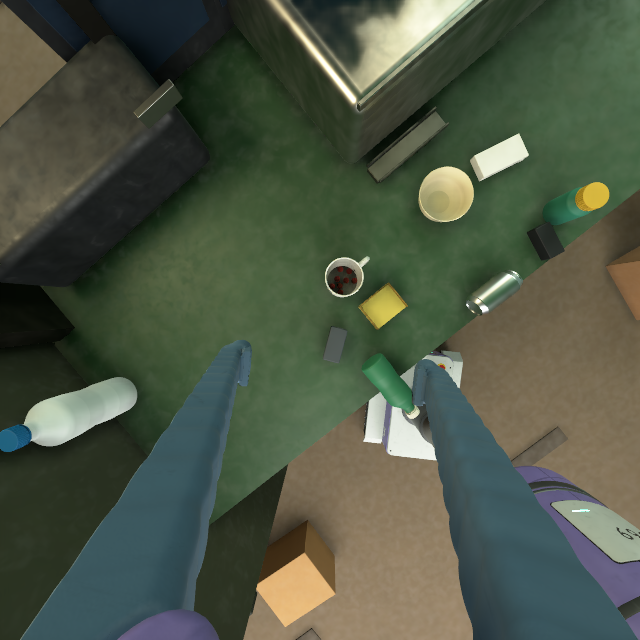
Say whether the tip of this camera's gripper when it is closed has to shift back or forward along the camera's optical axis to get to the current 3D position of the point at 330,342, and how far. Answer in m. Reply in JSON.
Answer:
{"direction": "forward", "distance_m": 0.341}

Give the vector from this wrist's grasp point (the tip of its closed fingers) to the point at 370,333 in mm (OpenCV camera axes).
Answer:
(123, -22, 370)

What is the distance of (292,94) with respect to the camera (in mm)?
620

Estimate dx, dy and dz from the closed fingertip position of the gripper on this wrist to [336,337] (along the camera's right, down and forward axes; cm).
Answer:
(2.9, -1.3, 34.0)

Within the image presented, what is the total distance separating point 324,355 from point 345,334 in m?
0.077

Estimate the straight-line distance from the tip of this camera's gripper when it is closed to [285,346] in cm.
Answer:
39.5

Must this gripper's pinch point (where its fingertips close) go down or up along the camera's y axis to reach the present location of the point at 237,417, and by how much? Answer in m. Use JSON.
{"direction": "down", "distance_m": 0.214}

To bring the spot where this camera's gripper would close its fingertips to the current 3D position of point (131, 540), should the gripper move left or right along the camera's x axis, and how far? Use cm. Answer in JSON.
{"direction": "left", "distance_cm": 5.4}

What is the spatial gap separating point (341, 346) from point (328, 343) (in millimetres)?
34

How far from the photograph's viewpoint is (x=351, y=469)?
157.9 centimetres

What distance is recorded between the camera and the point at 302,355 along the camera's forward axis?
67.6cm

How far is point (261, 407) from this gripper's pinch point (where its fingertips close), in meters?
0.466

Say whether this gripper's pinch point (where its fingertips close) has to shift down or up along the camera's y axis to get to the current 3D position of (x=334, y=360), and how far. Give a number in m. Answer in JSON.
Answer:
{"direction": "down", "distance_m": 0.047}

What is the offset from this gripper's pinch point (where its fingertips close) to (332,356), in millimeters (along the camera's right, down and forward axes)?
(19, 36, 342)

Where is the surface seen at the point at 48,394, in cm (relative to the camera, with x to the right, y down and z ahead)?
(-66.7, 18.3, 60.6)

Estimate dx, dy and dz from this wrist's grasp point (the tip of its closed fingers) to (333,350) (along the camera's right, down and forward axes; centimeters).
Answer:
(2.1, 2.0, 34.1)

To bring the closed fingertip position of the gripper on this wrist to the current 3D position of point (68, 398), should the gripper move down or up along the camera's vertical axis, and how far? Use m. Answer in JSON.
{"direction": "down", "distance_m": 0.112}

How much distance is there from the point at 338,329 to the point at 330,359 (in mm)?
81

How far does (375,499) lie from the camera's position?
1.583 metres

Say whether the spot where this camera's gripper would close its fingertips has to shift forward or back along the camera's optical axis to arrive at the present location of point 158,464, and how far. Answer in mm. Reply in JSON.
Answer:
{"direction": "back", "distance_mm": 220}
